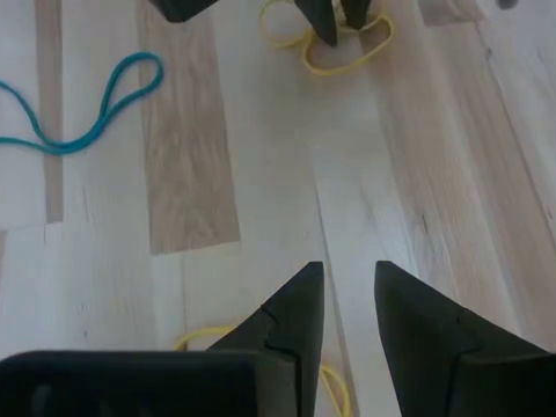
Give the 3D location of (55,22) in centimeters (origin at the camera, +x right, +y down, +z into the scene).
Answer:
(-13.5, -11.3, 24.2)

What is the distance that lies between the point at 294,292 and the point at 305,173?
0.425 feet

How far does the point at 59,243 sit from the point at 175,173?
0.223 ft

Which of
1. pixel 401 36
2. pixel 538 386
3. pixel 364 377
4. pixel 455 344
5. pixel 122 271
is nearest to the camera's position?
pixel 538 386

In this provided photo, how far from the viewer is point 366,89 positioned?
8.58 inches

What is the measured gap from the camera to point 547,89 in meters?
0.211

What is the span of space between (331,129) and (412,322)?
155 mm

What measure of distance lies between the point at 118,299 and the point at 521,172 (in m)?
0.225

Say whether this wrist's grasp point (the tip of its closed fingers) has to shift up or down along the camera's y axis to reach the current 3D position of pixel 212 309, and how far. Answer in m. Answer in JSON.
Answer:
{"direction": "down", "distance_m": 0.031}

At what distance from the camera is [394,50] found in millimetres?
224

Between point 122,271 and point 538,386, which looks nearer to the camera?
point 538,386

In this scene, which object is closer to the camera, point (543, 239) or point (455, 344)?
point (455, 344)

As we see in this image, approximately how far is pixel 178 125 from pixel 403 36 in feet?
0.481

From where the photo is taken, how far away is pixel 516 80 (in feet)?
0.702

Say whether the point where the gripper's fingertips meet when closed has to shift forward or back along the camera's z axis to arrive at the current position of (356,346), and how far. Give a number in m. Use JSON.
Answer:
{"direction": "forward", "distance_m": 0.072}

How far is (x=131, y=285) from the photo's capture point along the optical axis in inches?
7.67

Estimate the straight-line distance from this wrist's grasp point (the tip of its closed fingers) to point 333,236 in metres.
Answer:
0.088

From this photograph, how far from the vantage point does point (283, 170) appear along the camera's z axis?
207 mm

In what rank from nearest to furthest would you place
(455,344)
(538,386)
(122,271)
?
(538,386) → (455,344) → (122,271)

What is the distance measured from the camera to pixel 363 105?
215mm

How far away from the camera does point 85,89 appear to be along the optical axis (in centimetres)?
22.8

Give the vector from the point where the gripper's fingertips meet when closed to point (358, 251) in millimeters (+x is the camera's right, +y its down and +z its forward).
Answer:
(21, 3, 85)

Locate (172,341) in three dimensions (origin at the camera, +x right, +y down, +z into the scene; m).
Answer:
(-0.051, 0.064, 0.186)

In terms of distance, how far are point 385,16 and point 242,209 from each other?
15.1 cm

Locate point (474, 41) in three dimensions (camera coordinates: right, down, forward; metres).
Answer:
(0.123, -0.105, 0.223)

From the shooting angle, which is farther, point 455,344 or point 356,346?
point 356,346

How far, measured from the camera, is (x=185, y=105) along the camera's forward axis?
221mm
